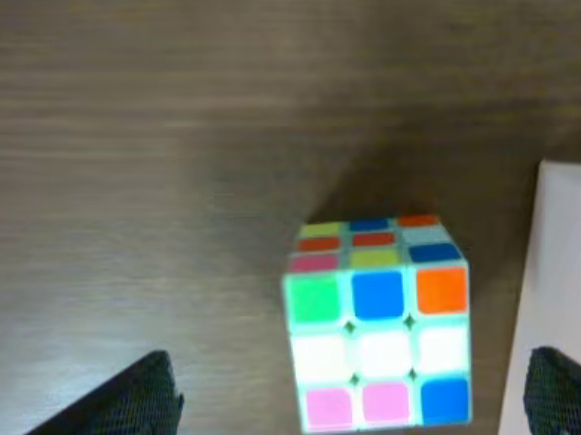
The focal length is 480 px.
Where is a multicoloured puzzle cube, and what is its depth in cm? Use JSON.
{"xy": [376, 294], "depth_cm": 15.1}
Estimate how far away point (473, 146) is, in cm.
19.8
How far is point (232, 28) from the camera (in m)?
0.188
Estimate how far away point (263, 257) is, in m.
0.208
